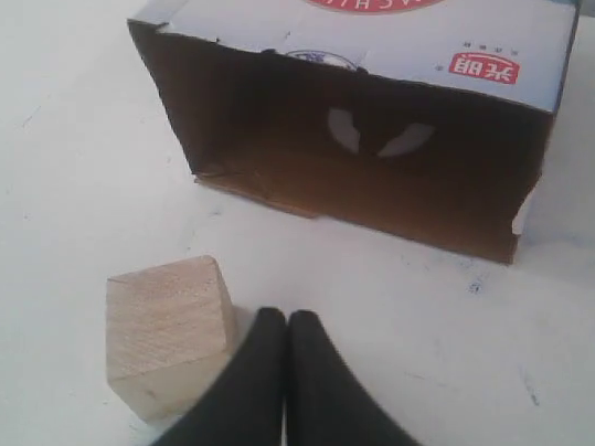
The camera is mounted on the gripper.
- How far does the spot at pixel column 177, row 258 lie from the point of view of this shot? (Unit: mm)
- Looks like 378 mm.
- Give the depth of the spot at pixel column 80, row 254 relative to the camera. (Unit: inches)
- Close to 15.3 in.
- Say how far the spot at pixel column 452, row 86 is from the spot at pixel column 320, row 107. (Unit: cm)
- That's roughly 19.9 cm.
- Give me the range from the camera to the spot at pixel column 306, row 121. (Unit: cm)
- Approximately 43.9 cm.
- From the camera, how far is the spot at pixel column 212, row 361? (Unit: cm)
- 27.3 cm.
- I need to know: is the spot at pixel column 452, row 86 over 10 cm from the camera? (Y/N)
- Y
